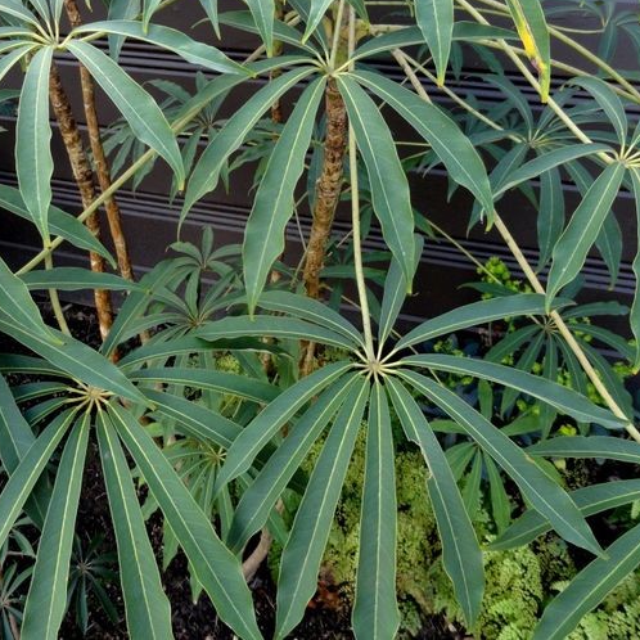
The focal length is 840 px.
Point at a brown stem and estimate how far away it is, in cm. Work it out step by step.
Pixel: (324, 203)
Opposite edges: (303, 375), (334, 82)
Apparent size = sqrt((334 - 303)^2 + (375 - 82)^2) = 295 px
True size: about 26.5 cm
Distance from the camera = focal length * true size / apparent size = 840 * 26.5 / 295 = 75.5 cm
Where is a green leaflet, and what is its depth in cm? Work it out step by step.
Pixel: (444, 505)
Opposite edges: (395, 379), (477, 616)
Apparent size = sqrt((477 - 395)^2 + (616 - 379)^2) = 251 px
True size: about 18.4 cm
Distance from the camera = focal length * true size / apparent size = 840 * 18.4 / 251 = 61.6 cm
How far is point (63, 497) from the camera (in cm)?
62.5
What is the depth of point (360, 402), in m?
0.646
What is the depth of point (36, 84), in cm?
57.8
